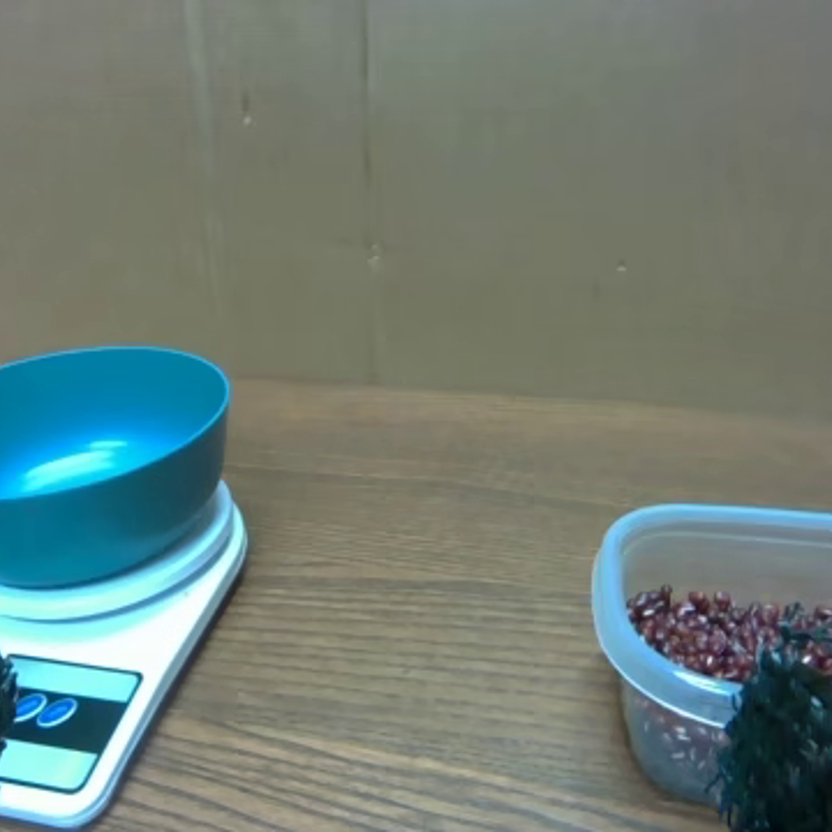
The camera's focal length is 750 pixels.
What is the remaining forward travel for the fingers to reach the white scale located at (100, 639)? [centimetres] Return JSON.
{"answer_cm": 19.3}

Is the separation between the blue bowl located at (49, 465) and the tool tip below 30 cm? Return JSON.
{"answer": false}

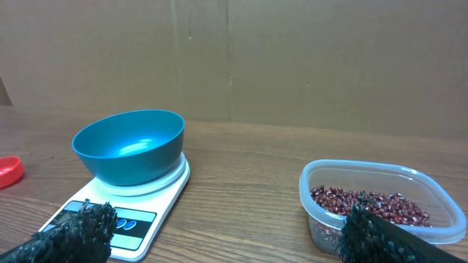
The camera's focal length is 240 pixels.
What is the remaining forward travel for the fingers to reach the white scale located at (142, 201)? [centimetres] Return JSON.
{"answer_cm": 19.3}

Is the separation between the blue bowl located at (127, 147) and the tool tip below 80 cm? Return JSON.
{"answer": true}

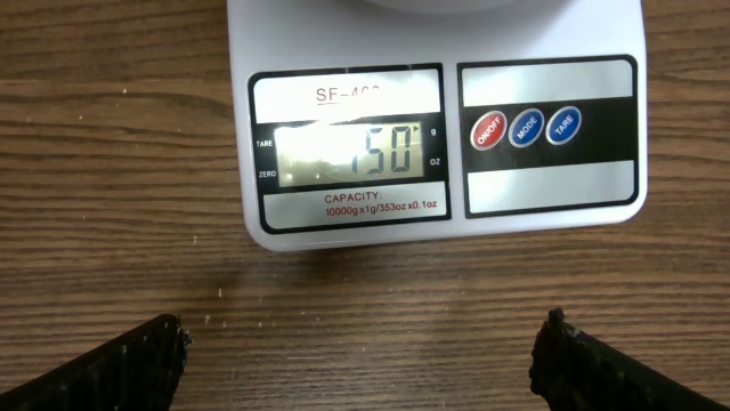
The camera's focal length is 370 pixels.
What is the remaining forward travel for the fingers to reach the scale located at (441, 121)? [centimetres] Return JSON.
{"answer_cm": 6.2}

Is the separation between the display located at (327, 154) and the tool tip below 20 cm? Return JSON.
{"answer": true}

